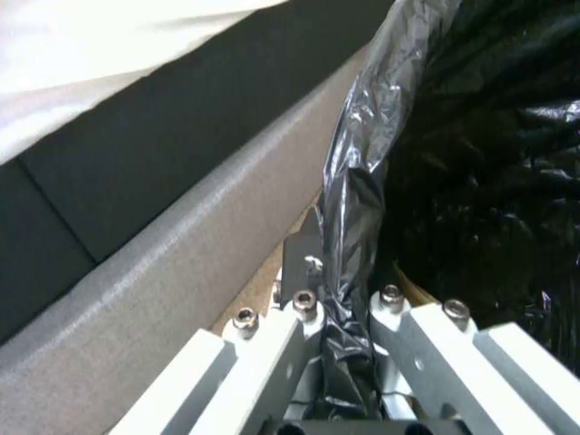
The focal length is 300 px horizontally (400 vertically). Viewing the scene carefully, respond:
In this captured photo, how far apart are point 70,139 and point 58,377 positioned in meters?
0.208

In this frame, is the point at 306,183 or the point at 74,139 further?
the point at 306,183

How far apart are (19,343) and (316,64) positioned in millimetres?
476

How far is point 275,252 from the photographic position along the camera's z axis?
1.860 ft

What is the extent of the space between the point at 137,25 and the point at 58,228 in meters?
0.180

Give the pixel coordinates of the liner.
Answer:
[351, 200]

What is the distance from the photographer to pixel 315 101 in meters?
0.507

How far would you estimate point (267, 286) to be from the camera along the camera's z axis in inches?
20.80

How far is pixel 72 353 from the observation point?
0.334 m

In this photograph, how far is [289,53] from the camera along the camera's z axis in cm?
43.8

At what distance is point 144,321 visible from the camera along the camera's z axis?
15.21 inches

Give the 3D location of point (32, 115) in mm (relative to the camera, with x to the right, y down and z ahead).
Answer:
(-207, -64, 237)

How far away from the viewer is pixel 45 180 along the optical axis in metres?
0.285

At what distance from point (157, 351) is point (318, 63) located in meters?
0.422

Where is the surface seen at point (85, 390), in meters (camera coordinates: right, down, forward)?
(-0.254, 0.161, 0.368)

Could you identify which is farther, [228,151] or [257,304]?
[257,304]

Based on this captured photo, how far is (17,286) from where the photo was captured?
0.977 ft

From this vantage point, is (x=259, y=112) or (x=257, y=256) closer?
(x=259, y=112)
